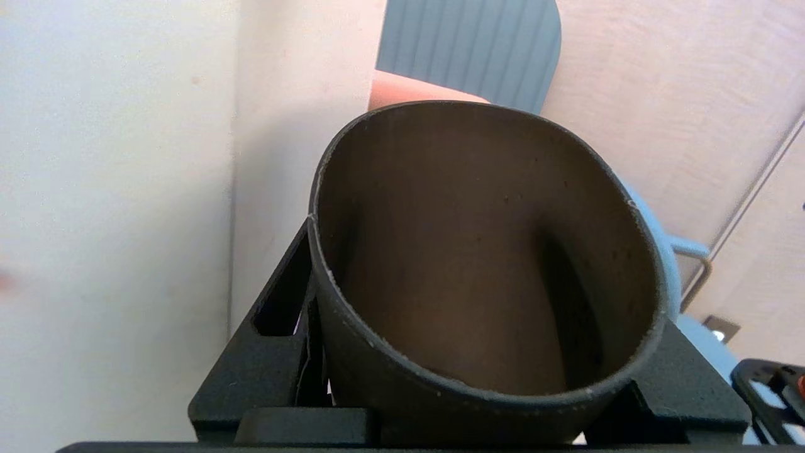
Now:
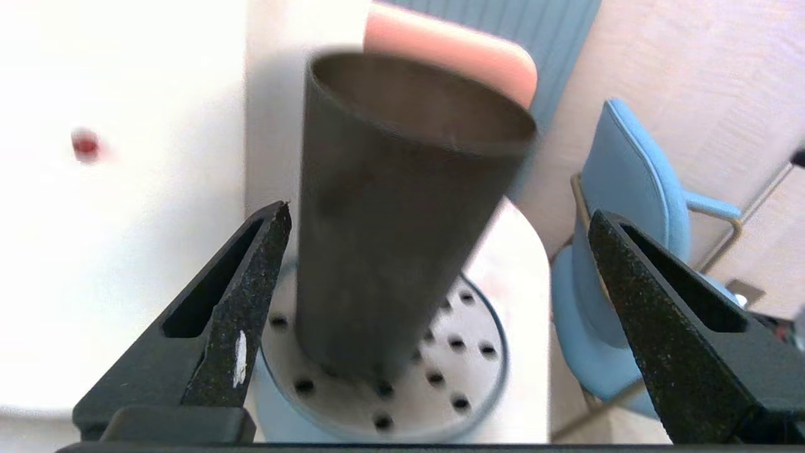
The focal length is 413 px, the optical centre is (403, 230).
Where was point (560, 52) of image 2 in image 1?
[524, 105]
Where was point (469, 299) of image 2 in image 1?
hidden
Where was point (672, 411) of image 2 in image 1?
on the gripper
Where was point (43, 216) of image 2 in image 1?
out of view
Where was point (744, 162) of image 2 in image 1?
[705, 201]
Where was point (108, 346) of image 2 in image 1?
out of view
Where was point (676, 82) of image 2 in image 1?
[634, 129]
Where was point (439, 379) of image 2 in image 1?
out of view
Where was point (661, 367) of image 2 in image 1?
on the gripper
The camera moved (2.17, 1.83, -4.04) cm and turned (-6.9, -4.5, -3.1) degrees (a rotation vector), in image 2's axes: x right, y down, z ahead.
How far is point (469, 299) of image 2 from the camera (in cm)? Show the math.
In image 1: hidden, so can't triangulate
Depth ≈ 25.1 cm
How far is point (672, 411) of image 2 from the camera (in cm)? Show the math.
In image 1: it moves with the camera, so can't triangulate
Depth ≈ 8.9 cm
